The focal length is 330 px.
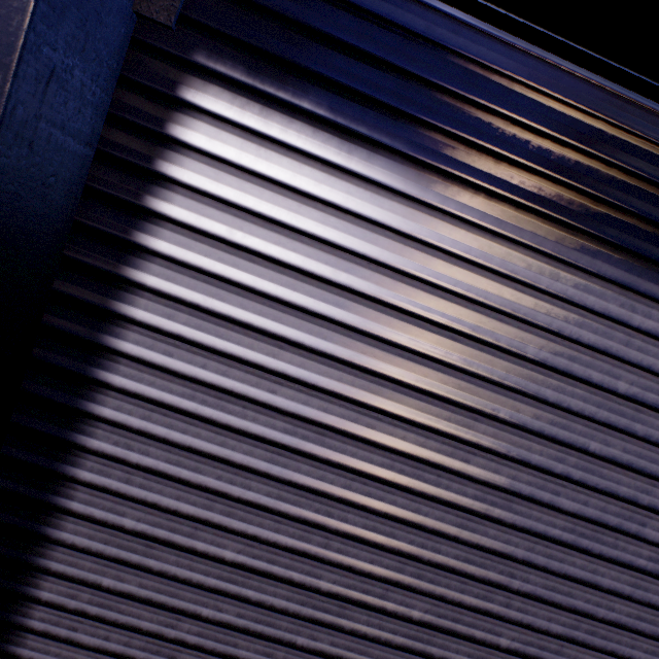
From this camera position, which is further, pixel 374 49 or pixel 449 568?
pixel 449 568

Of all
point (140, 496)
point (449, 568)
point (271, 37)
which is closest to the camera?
point (271, 37)

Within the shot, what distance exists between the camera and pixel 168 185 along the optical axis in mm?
1214

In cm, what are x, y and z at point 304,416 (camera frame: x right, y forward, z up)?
(-10, 132, -35)

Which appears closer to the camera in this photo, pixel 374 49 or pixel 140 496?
pixel 374 49

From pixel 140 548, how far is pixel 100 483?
315 millimetres

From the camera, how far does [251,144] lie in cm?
121

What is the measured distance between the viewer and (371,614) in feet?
4.64

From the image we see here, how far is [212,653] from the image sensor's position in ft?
4.59

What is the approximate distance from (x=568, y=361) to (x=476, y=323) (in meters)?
0.42

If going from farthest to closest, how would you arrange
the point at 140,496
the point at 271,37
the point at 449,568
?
the point at 449,568
the point at 140,496
the point at 271,37

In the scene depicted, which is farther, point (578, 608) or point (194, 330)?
point (578, 608)

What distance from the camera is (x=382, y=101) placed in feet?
3.99

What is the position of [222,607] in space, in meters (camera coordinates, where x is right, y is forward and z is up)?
(-0.45, 1.38, -1.16)

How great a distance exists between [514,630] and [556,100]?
2.20m

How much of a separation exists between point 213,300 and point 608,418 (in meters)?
1.68

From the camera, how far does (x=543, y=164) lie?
4.15 feet

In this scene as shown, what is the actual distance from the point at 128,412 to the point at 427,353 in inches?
47.3

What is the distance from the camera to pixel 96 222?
47.9 inches

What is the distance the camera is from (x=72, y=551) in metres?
1.33

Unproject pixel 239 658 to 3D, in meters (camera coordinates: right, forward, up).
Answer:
(-0.39, 1.41, -1.41)

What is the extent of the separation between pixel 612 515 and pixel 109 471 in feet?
6.90

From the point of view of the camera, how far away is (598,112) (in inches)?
49.6
